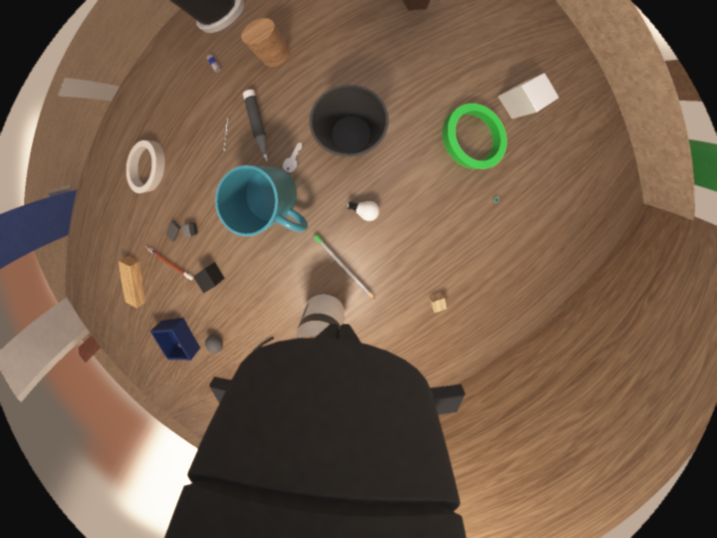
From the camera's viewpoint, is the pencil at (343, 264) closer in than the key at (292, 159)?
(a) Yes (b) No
b
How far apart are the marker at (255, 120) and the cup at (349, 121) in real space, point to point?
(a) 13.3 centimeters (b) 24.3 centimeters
a
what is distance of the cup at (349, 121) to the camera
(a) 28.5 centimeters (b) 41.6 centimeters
a
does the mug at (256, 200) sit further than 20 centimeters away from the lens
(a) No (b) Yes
b
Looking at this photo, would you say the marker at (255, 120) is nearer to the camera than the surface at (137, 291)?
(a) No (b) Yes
b
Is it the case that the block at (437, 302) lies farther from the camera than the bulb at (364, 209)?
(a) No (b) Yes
b
